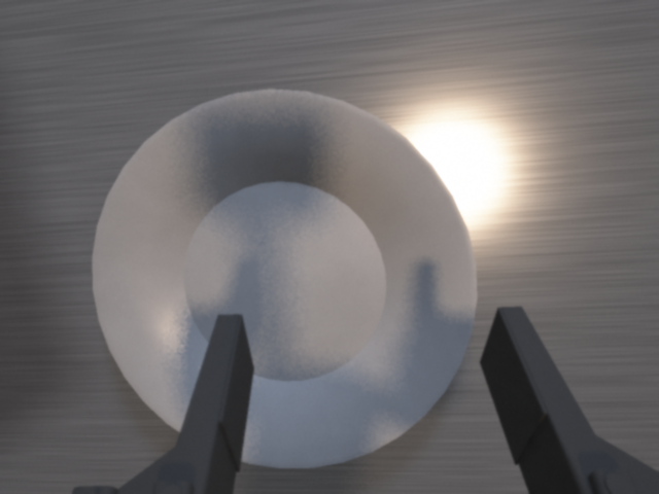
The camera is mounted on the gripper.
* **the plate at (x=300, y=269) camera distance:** 19.6 centimeters.
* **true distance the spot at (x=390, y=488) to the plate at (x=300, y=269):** 12.3 centimeters.
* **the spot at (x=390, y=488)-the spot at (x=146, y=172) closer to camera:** The spot at (x=146, y=172).
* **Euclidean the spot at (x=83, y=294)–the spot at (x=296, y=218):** 11.7 centimeters.
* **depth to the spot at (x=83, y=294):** 21.4 centimeters.
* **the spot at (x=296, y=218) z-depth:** 19.3 centimeters.
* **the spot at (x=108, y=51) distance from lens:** 19.2 centimeters.
